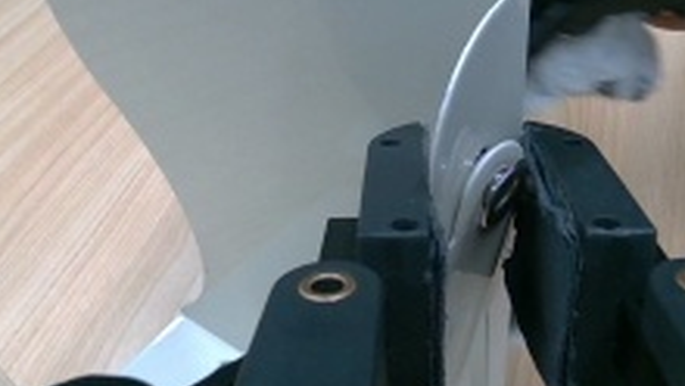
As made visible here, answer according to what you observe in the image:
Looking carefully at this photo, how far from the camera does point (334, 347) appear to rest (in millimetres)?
65

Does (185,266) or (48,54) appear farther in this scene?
(48,54)

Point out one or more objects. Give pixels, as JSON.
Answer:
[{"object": "white metal divider", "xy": [284, 60]}]

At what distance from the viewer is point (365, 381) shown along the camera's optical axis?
6.1 centimetres

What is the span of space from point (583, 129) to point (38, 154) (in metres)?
0.265

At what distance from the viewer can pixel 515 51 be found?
0.102 m

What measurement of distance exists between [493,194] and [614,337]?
0.100 feet

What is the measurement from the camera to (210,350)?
0.251 meters

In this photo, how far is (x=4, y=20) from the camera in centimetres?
45.7

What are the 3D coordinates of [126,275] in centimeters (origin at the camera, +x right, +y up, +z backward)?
(-8.6, -3.4, -28.7)

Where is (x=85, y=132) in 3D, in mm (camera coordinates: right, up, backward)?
(-128, 30, -360)

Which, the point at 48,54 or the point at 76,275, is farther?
the point at 48,54

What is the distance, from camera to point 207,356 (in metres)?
0.248

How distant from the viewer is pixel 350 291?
0.234 ft

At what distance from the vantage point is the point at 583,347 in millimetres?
77

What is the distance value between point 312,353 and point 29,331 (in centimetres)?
24.3

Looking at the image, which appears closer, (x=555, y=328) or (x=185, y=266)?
(x=555, y=328)
